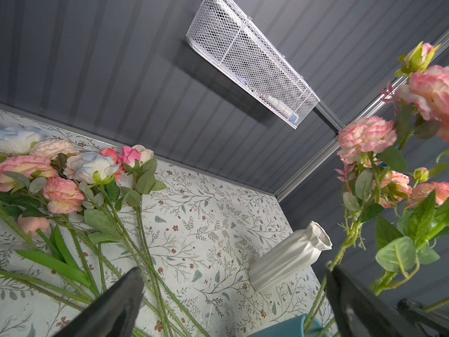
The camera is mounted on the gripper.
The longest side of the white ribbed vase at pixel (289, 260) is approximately 9.8 inches.
